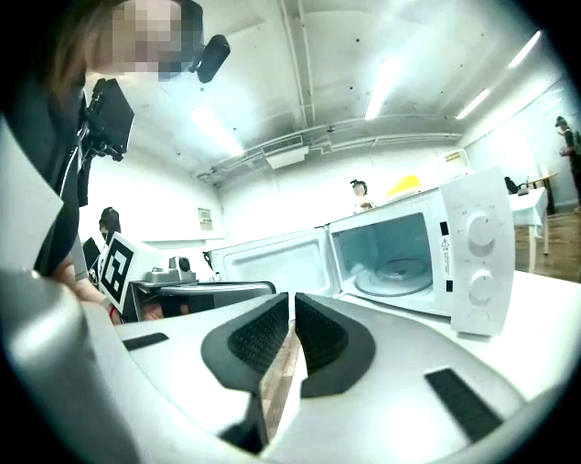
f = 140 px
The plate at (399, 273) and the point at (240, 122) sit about 10.4 feet from each other.
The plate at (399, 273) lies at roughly 1.2 feet from the camera.
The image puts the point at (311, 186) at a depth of 11.0 feet.
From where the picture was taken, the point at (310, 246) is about 1.4 feet away.
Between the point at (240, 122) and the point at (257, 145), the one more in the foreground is the point at (240, 122).
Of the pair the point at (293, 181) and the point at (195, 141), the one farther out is the point at (293, 181).
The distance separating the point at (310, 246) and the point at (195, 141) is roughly 10.3 feet.
